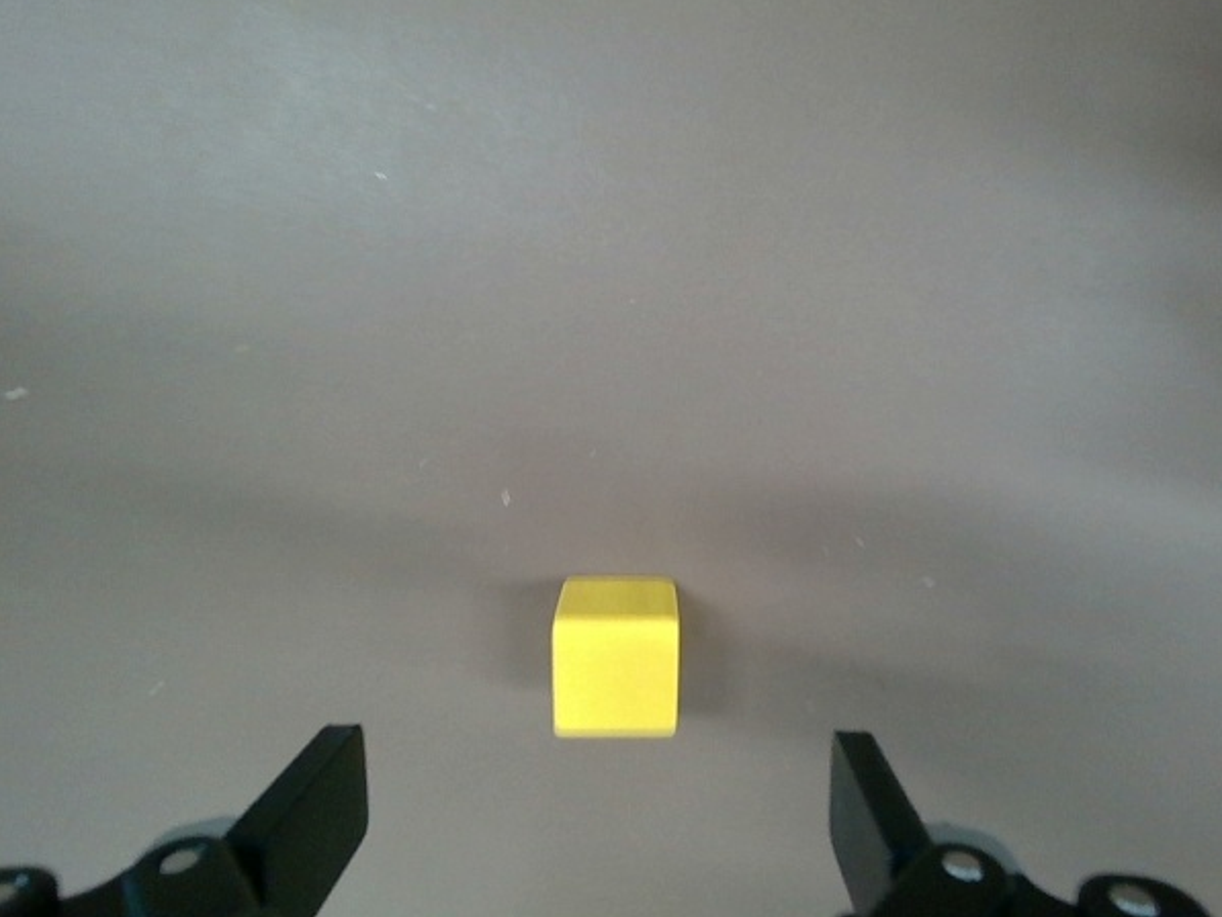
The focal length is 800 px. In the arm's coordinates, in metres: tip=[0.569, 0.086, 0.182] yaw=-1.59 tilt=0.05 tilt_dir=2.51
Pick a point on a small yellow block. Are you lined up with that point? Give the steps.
Small yellow block: pixel (615, 623)
Spot straight below the gripper: (642, 529)
Gap right in the picture ≈ -0.009 m
Gap up in the picture ≈ -0.026 m
Picture right, in the arm's axes = (cos(yaw), sin(yaw)) = (cos(-1.59), sin(-1.59)) = (-0.019, -1.000)
Picture up, in the arm's axes = (-sin(yaw), cos(yaw)) = (1.000, -0.019)
Move = gap right · picture right + gap up · picture up = -0.009 · (-0.019, -1.000) + (-0.026) · (1.000, -0.019) = (-0.026, 0.009) m
Target = tip + move = (0.569, 0.086) + (-0.026, 0.009) = (0.543, 0.095) m
Length of the move = √((-0.026)² + 0.009²) = 0.028 m
Lined up (within 0.02 m)? 0.028 ≥ 0.02, so no
